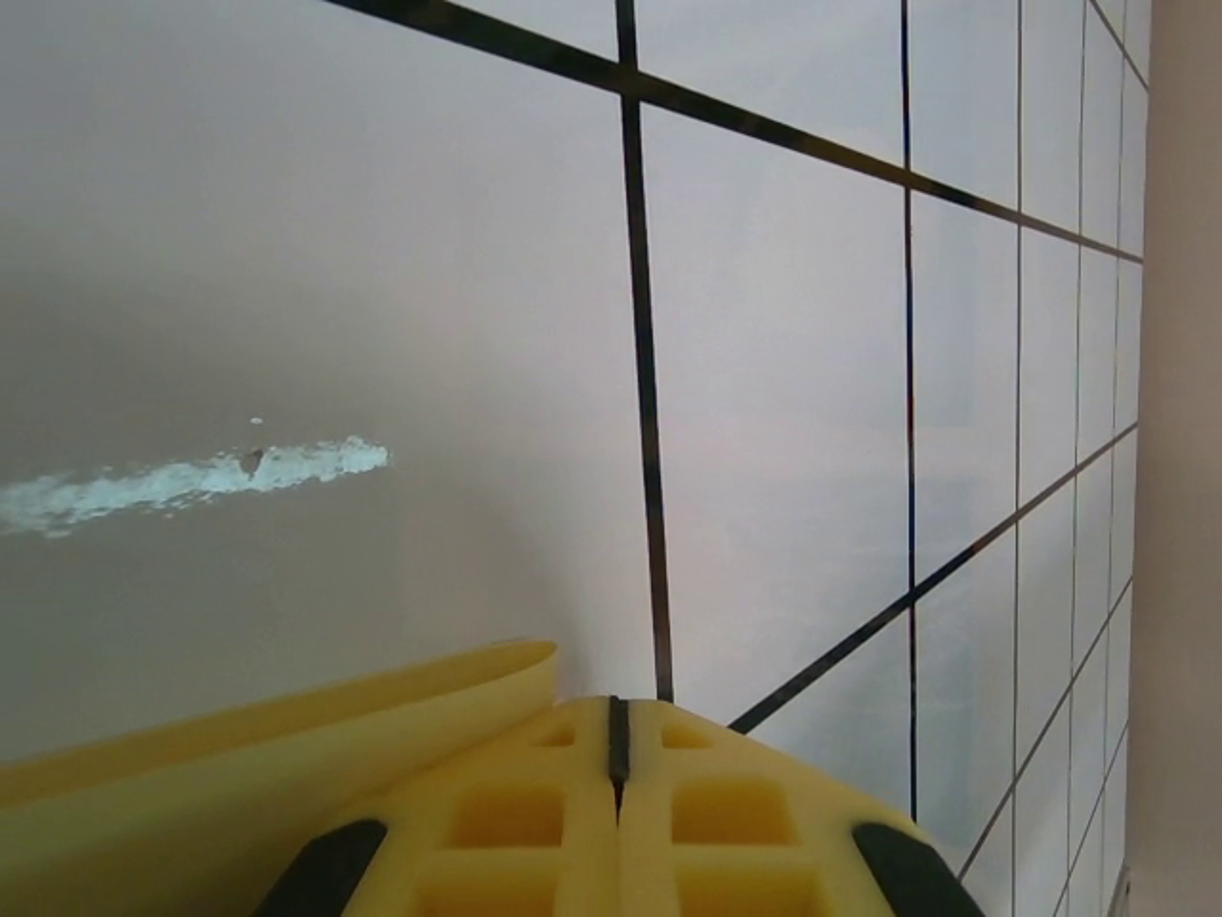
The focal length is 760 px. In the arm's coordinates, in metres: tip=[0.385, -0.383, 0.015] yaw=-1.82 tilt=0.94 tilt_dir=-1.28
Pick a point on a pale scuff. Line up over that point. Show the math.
Pale scuff: at (189, 484)
Spot straight below the gripper: (576, 723)
Gap right in the image ≈ -0.047 m
Gap up in the image ≈ 0.034 m
Image right, in the arm's axes = (cos(yaw), sin(yaw)) = (cos(-1.82), sin(-1.82)) = (-0.247, -0.969)
Image up, in the arm's axes = (-sin(yaw), cos(yaw)) = (0.969, -0.247)
Move = gap right × image right + gap up × image up = -0.047 × (-0.247, -0.969) + 0.034 × (0.969, -0.247) = (0.045, 0.037) m
New position = tip + move = (0.385, -0.383) + (0.045, 0.037) = (0.430, -0.346) m
Distance to move = √(0.045² + 0.037²) = 0.058 m
Already lined up (within 0.02 m)? 0.058 ≥ 0.02, so no
